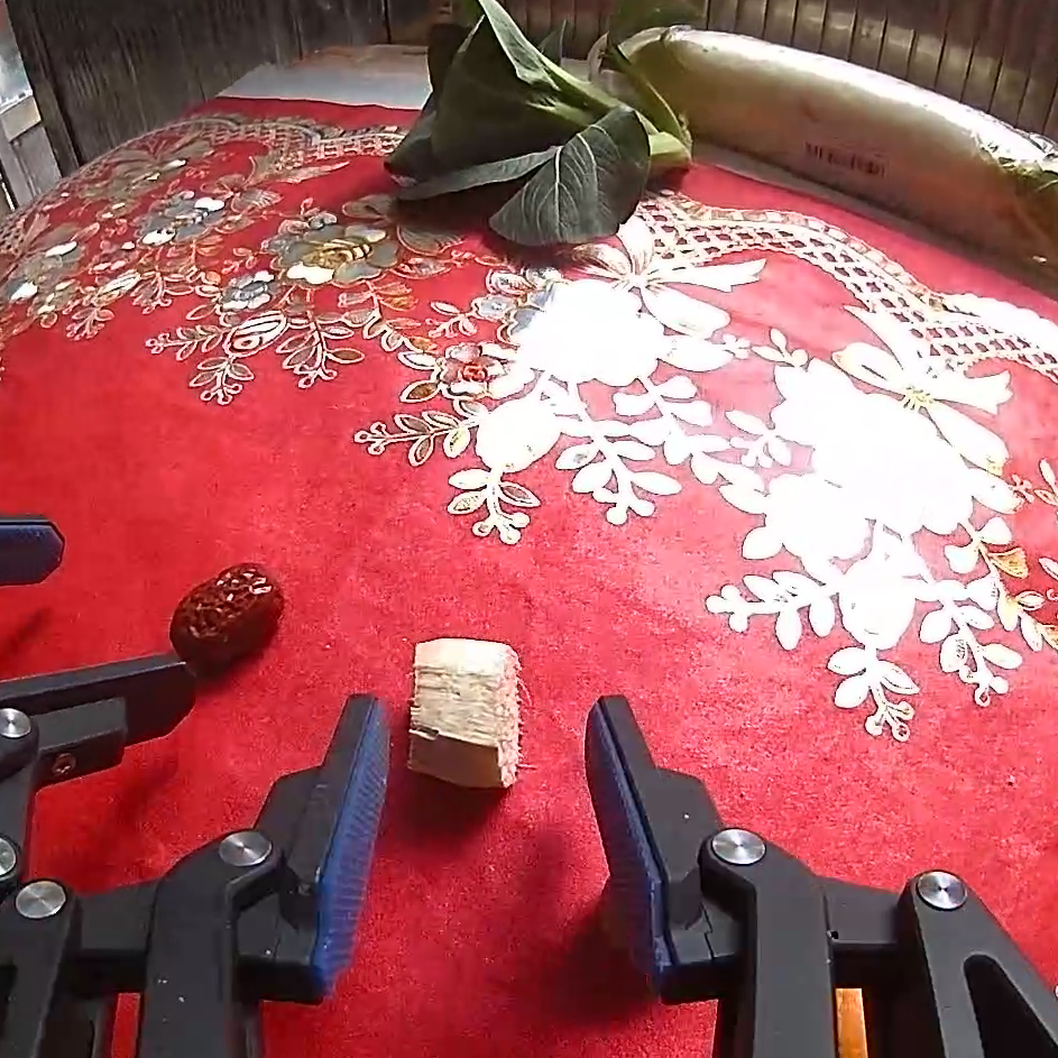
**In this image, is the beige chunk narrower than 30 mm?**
Yes

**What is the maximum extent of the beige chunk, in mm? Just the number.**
28

